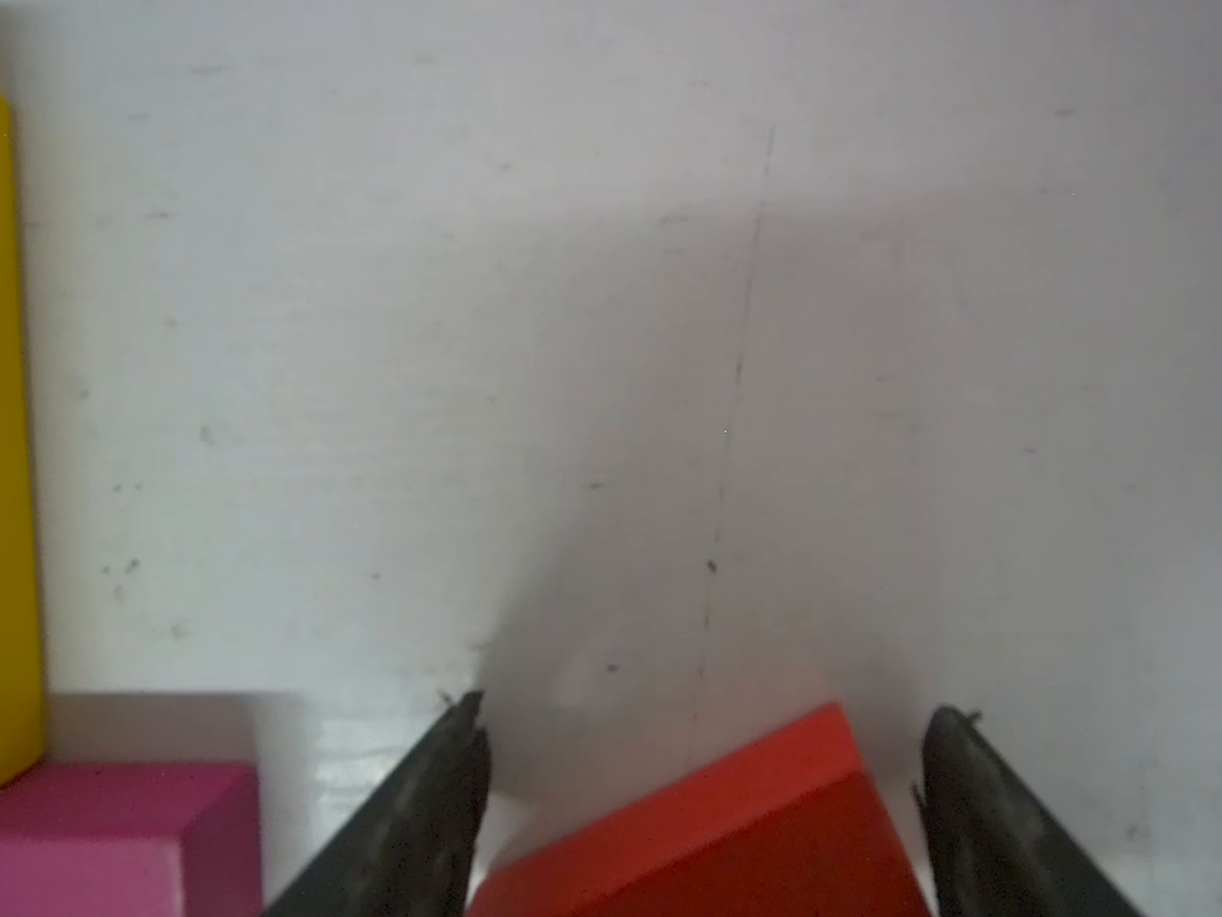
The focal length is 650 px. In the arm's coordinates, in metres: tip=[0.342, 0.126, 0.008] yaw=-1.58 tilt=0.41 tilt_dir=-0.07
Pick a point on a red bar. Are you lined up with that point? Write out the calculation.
Red bar: at (723, 840)
Going straight down, the gripper lands at: (721, 751)
Error right in the image ≈ -0.001 m
Error up in the image ≈ -0.003 m
Image right, in the arm's axes = (cos(yaw), sin(yaw)) = (cos(-1.58), sin(-1.58)) = (-0.009, -1.000)
Image up, in the arm's axes = (-sin(yaw), cos(yaw)) = (1.000, -0.009)
Move = error right × image right + error up × image up = -0.001 × (-0.009, -1.000) + (-0.003) × (1.000, -0.009) = (-0.003, 0.001) m
Target = tip + move = (0.342, 0.126) + (-0.003, 0.001) = (0.339, 0.127) m
Distance to move = √((-0.003)² + 0.001²) = 0.003 m
Lined up (within 0.02 m)? 0.003 < 0.02, so yes
